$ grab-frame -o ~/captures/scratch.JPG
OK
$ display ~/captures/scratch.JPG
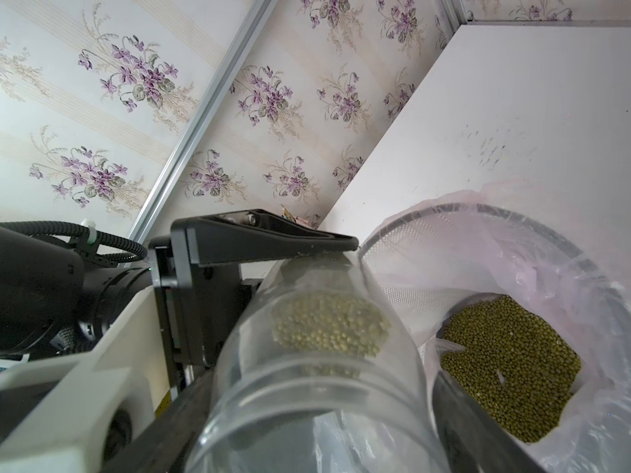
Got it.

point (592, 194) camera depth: 37 centimetres.
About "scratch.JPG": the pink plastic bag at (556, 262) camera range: 18 centimetres.
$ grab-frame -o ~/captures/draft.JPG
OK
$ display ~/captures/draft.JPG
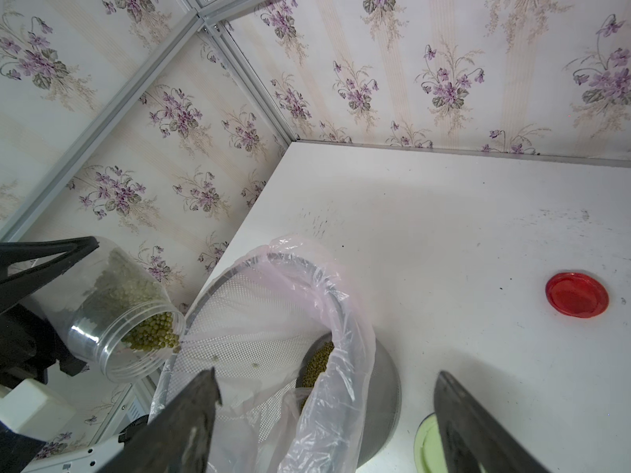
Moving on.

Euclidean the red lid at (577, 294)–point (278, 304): 43 centimetres.
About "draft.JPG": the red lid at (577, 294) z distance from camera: 37 centimetres.
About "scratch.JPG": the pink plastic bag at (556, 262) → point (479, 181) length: 36 centimetres.
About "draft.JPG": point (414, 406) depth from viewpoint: 40 centimetres.
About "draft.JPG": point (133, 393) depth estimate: 71 centimetres.
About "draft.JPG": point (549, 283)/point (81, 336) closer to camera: Point (81, 336).
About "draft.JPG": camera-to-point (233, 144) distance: 80 centimetres.
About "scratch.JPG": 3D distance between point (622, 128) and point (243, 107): 65 centimetres.
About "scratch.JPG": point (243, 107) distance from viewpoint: 58 centimetres.
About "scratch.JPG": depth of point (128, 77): 47 centimetres.
